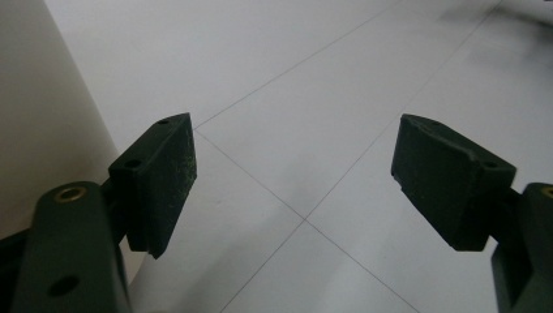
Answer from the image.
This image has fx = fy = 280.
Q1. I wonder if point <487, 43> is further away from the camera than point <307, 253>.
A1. yes

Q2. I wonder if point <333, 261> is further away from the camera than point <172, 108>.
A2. no

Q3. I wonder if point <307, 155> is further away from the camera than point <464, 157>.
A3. yes

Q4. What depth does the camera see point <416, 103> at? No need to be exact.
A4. Maybe 0.22 m.

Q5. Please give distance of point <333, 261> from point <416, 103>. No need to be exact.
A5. That's roughly 0.15 m.

